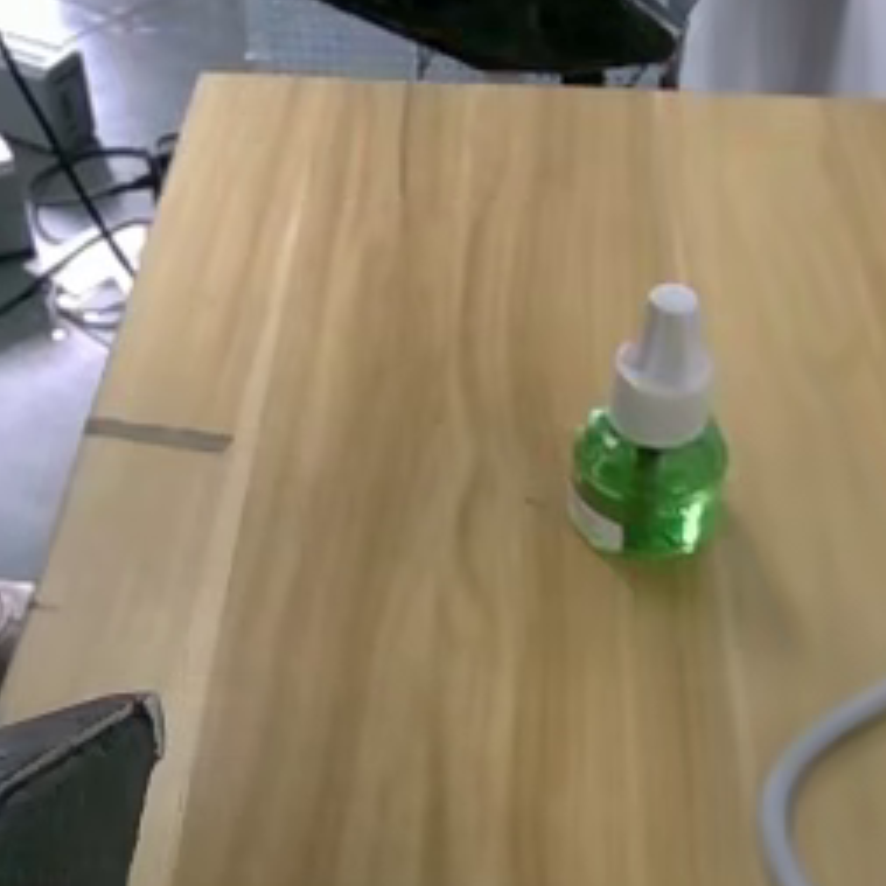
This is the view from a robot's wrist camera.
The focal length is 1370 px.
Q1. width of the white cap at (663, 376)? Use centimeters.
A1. roughly 2.5 centimeters

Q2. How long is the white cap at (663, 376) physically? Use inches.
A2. Roughly 1.7 inches at its longest.

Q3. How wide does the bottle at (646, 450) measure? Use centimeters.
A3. 3.3 centimeters, roughly.

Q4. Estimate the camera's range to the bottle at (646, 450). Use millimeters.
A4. Its depth is about 367 millimeters.

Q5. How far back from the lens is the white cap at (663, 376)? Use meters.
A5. Maybe 0.355 meters.

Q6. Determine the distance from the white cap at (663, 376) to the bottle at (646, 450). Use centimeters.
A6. I get 2.2 centimeters.

